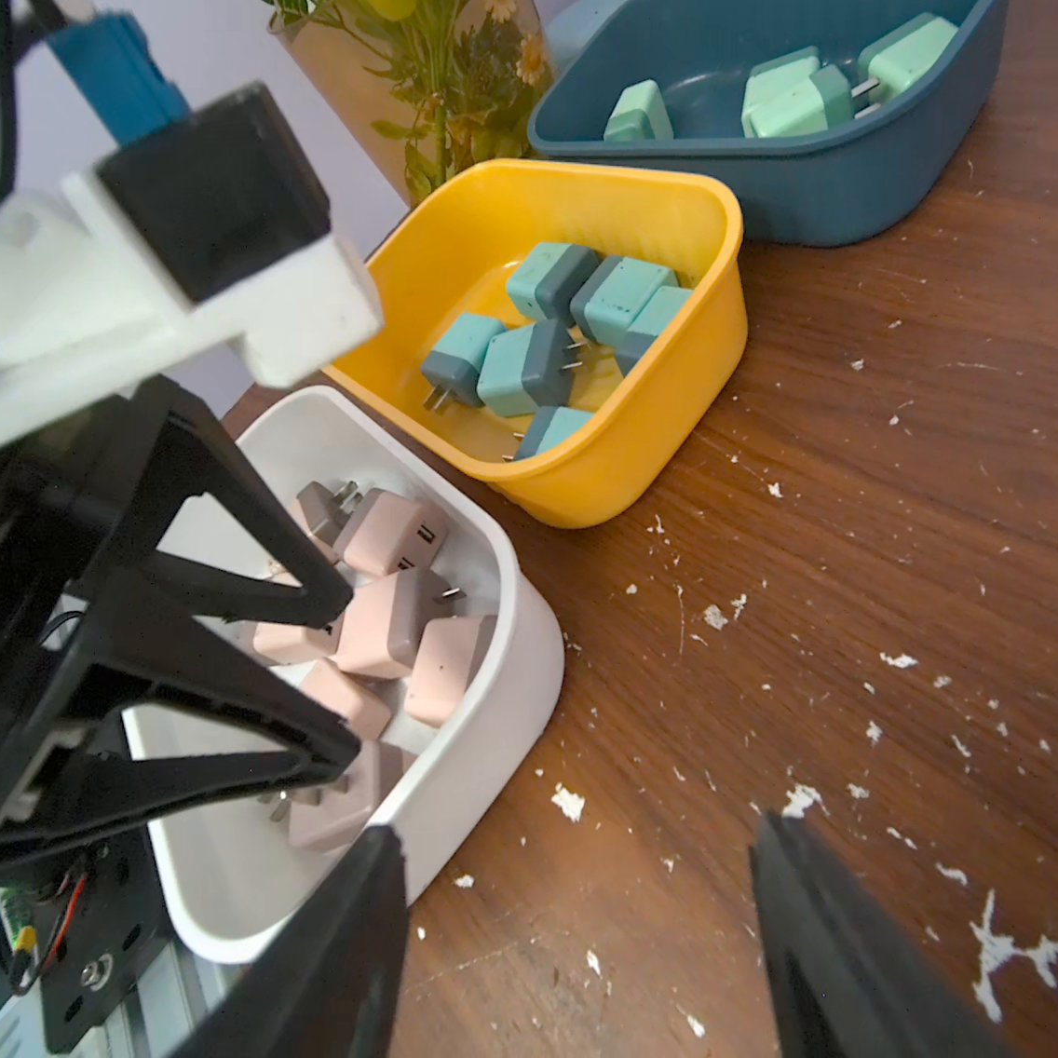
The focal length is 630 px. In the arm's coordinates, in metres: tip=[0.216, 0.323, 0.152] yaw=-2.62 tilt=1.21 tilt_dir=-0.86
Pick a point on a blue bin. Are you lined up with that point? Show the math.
Blue bin: at (825, 186)
Going straight down, the gripper lands at: (765, 967)
Error right in the picture ≈ 0.094 m
Error up in the picture ≈ 0.260 m
Picture right, in the arm's axes = (cos(yaw), sin(yaw)) = (cos(-2.62), sin(-2.62)) = (-0.867, -0.498)
Picture up, in the arm's axes = (-sin(yaw), cos(yaw)) = (0.498, -0.867)
Move = error right × picture right + error up × picture up = 0.094 × (-0.867, -0.498) + 0.260 × (0.498, -0.867) = (0.048, -0.272) m
Target = tip + move = (0.216, 0.323) + (0.048, -0.272) = (0.264, 0.051) m
Length of the move = √(0.048² + (-0.272)²) = 0.276 m
Lined up (within 0.02 m)? 0.276 ≥ 0.02, so no
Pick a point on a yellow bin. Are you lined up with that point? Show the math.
Yellow bin: at (645, 213)
Going straight down, the gripper lands at: (765, 967)
Error right in the picture ≈ 0.016 m, ignoring height (the point only appears left of the landing spot because of the viewpoint)
Error up in the picture ≈ 0.286 m
Picture right, in the arm's axes = (cos(yaw), sin(yaw)) = (cos(-2.62), sin(-2.62)) = (-0.867, -0.498)
Picture up, in the arm's axes = (-sin(yaw), cos(yaw)) = (0.498, -0.867)
Move = error right × picture right + error up × picture up = 0.016 × (-0.867, -0.498) + 0.286 × (0.498, -0.867) = (0.129, -0.256) m
Target = tip + move = (0.216, 0.323) + (0.129, -0.256) = (0.345, 0.067) m
Length of the move = √(0.129² + (-0.256)²) = 0.287 m
Lined up (within 0.02 m)? 0.287 ≥ 0.02, so no
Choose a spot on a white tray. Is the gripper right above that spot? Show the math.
White tray: at (236, 877)
Going straight down, the gripper lands at: (765, 967)
Error right in the picture ≈ -0.182 m
Error up in the picture ≈ 0.029 m
Picture right, in the arm's axes = (cos(yaw), sin(yaw)) = (cos(-2.62), sin(-2.62)) = (-0.867, -0.498)
Picture up, in the arm's axes = (-sin(yaw), cos(yaw)) = (0.498, -0.867)
Move = error right × picture right + error up × picture up = -0.182 × (-0.867, -0.498) + 0.029 × (0.498, -0.867) = (0.172, 0.065) m
Target = tip + move = (0.216, 0.323) + (0.172, 0.065) = (0.388, 0.388) m
Length of the move = √(0.172² + 0.065²) = 0.184 m
Lined up (within 0.02 m)? 0.184 ≥ 0.02, so no
